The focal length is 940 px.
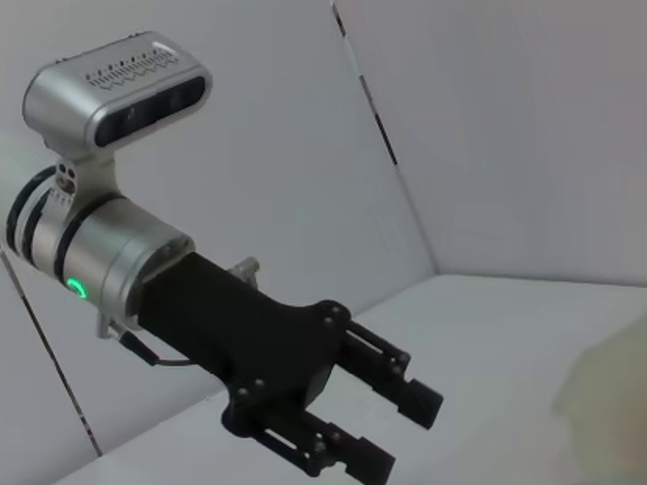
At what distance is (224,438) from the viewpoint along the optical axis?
80.4 cm

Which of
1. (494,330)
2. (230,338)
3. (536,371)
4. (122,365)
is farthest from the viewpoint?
(122,365)

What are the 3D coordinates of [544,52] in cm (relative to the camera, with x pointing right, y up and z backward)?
(16.6, 14.4, -73.2)

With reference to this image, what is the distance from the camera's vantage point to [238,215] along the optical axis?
0.945m

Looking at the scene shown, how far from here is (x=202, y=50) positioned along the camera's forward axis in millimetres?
918

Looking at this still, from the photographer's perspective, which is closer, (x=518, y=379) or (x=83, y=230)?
(x=83, y=230)

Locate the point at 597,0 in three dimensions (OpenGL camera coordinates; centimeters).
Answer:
(18.6, 16.5, -66.5)

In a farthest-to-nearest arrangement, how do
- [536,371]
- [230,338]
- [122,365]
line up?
1. [122,365]
2. [536,371]
3. [230,338]

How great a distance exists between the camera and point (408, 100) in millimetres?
926

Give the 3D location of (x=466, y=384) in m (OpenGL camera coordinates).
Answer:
(0.107, -0.106, -0.716)

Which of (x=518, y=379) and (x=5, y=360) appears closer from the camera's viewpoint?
(x=518, y=379)

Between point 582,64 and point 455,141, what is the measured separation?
19.8 cm

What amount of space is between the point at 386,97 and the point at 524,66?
0.725 feet

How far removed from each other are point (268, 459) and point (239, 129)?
355 millimetres

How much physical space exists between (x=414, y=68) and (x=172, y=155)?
24.5 centimetres

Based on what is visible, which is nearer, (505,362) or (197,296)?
(197,296)

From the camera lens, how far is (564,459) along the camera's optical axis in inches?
21.77

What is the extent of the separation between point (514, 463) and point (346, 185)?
46.8 cm

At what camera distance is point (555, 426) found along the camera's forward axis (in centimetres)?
59.6

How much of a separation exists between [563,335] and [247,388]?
369 mm

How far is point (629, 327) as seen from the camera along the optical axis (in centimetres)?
54.4

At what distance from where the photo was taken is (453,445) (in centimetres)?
62.4

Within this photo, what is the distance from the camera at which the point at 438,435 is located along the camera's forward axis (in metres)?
0.647
